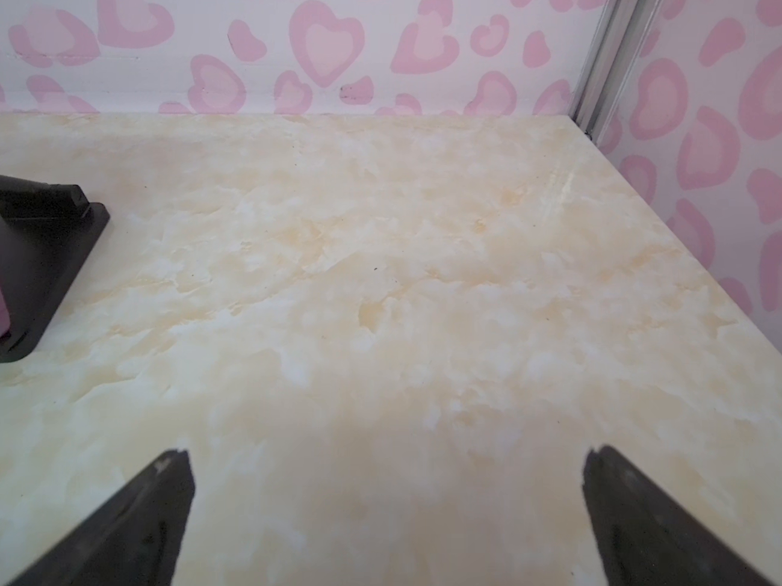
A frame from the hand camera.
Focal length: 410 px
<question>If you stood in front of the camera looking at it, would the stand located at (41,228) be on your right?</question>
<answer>yes</answer>
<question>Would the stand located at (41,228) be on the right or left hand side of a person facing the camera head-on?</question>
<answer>right</answer>
